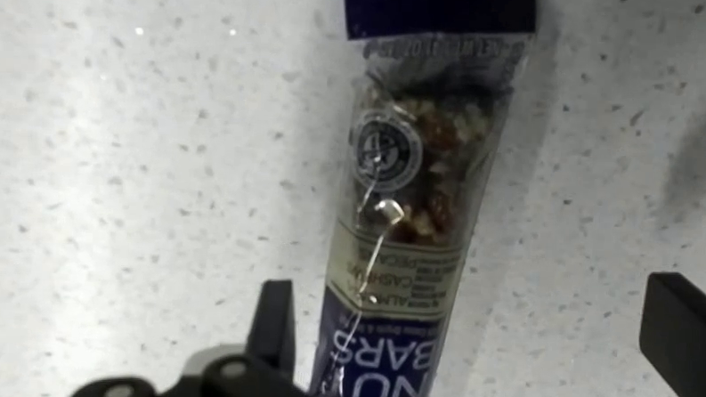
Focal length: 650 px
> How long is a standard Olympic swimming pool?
50 metres
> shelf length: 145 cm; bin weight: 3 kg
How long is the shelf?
145 cm
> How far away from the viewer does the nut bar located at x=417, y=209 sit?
About 6.5 inches.
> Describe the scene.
A wrapped nut bar lies on a pale speckled surface, with its printed text upside down. The wrapper has dark blue ends and a clear section showing the nuts inside. Black gripper parts are visible at the lower left and right edge.
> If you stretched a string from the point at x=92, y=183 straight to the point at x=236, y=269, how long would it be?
About 1.8 inches.
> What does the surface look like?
It is a pale, glossy surface with small dark specks.
